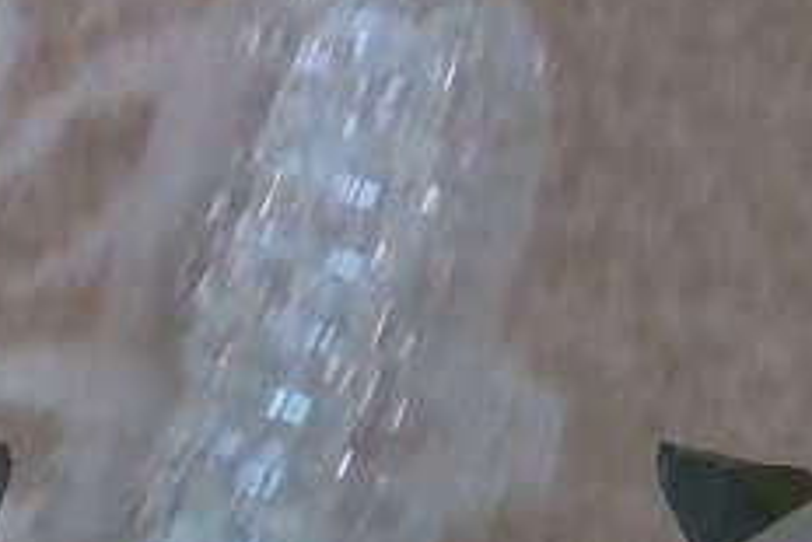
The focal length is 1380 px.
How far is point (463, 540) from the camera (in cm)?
24.4
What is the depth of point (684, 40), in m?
0.274
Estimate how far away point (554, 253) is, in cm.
26.0
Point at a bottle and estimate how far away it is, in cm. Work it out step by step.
Pixel: (330, 445)
Edge pixels: (186, 247), (506, 308)
Span in the image = sqrt((506 - 186)^2 + (308 - 247)^2) = 326 px
Actual span: about 6.1 cm
Depth = focal length * actual span / span in the image = 1380 * 6.1 / 326 = 25.8 cm
